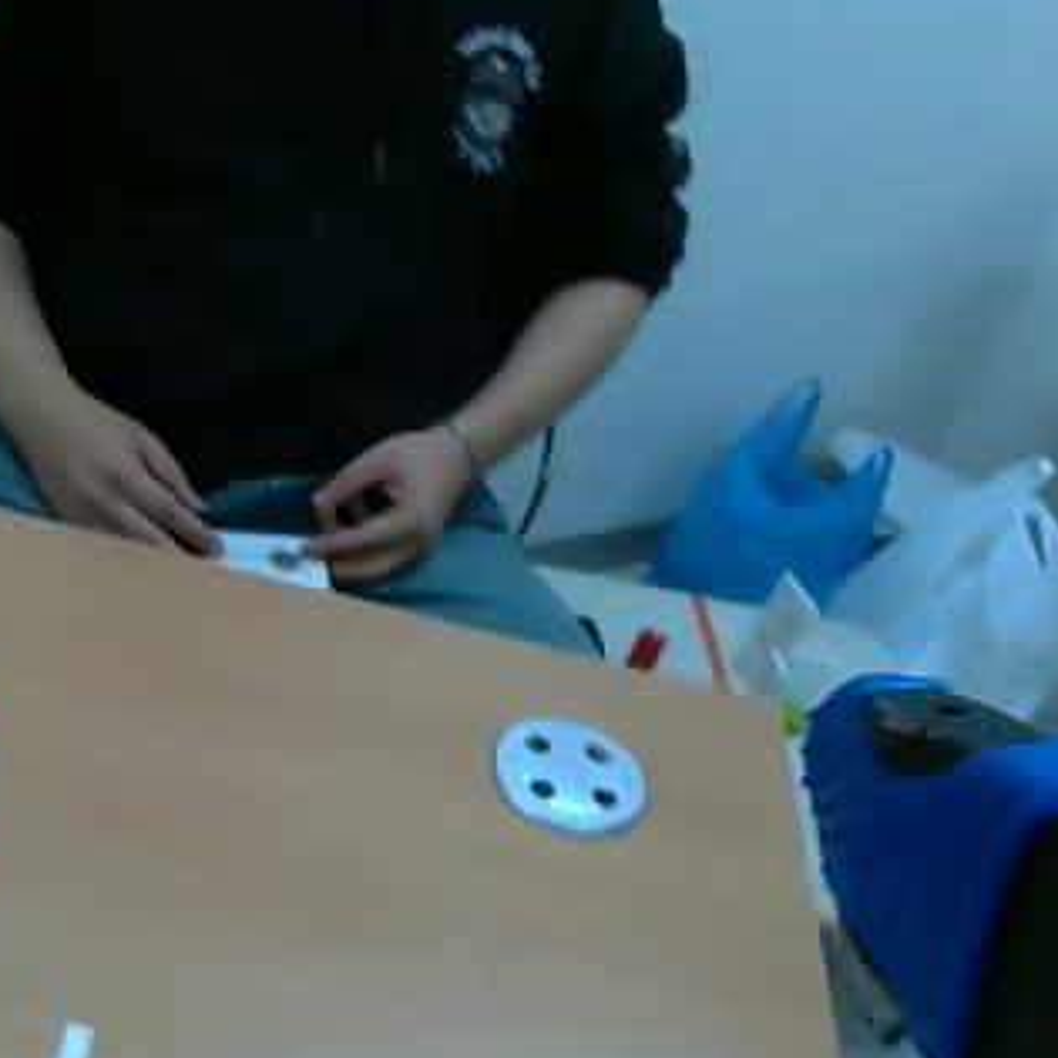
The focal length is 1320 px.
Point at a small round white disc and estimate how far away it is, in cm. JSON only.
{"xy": [569, 777], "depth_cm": 60.8}
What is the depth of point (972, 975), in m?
0.10
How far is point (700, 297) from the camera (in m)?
1.87
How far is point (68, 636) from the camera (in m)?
0.59
